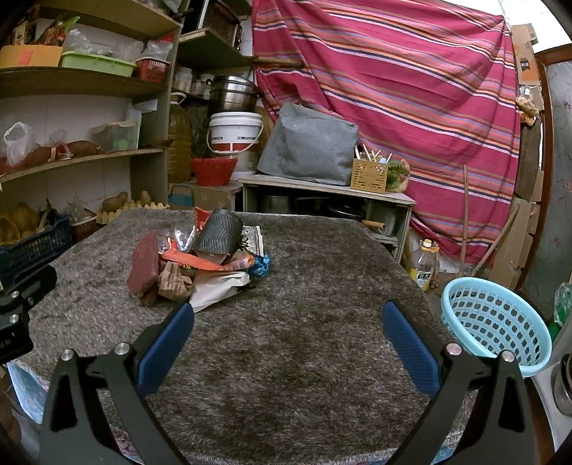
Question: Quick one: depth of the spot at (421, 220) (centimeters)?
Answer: 123.4 cm

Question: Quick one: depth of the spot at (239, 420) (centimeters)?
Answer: 13.0 cm

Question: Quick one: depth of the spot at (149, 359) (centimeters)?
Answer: 6.2 cm

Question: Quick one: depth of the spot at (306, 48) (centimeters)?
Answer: 102.3 cm

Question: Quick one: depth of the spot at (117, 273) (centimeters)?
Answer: 30.7 cm

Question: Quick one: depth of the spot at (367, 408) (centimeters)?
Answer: 14.1 cm

